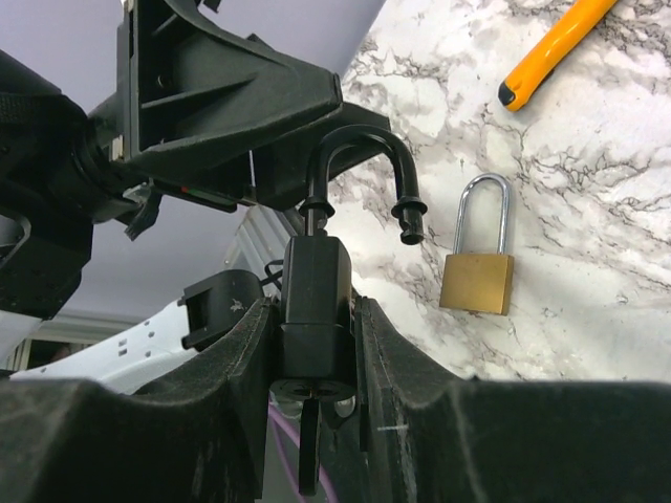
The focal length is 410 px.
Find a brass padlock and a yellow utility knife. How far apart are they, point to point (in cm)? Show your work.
Brass padlock: pixel (476, 278), depth ≈ 31.8 cm
Yellow utility knife: pixel (581, 23), depth ≈ 29.5 cm
Offset in the image plane ≈ 19.9 cm
Depth offset = 31.8 − 29.5 = 2.3 cm
Distance = √(offset in the image plane² + depth offset²) = √(19.9² + 2.3²) = 20.0 cm
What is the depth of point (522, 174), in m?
0.32
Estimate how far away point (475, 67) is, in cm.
38.3
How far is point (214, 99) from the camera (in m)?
0.16
